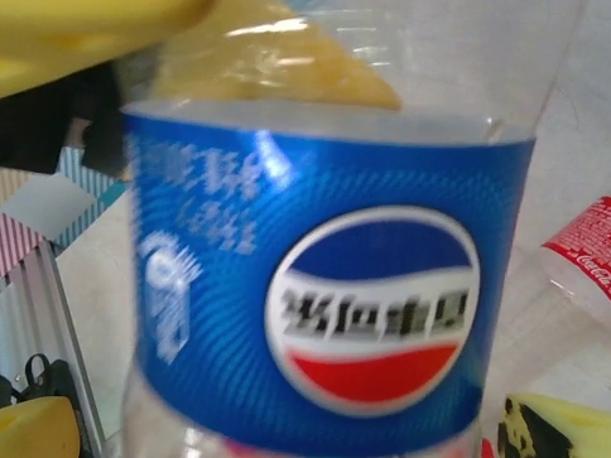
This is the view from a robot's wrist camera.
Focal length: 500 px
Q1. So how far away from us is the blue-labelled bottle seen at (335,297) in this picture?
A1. About 6 cm.

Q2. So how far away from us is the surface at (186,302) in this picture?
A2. About 6 cm.

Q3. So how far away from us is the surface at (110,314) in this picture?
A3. About 52 cm.

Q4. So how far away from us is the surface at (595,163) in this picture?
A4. About 36 cm.

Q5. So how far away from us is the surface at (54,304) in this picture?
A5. About 57 cm.

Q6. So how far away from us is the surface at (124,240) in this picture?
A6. About 57 cm.

